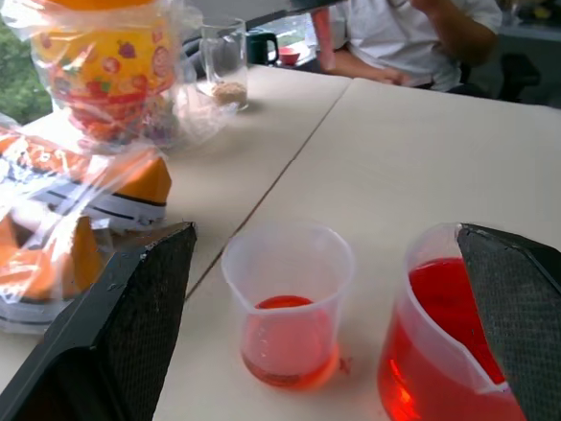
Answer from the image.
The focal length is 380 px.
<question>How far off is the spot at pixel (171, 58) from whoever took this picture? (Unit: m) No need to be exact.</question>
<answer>0.46 m</answer>
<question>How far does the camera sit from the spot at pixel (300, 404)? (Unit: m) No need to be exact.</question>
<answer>0.24 m</answer>
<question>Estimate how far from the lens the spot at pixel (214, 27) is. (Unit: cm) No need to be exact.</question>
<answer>54 cm</answer>
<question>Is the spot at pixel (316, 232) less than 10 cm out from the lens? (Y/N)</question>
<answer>N</answer>
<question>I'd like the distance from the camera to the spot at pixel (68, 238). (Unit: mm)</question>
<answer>256 mm</answer>
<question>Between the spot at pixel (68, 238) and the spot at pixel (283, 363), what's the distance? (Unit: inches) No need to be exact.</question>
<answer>6 in</answer>
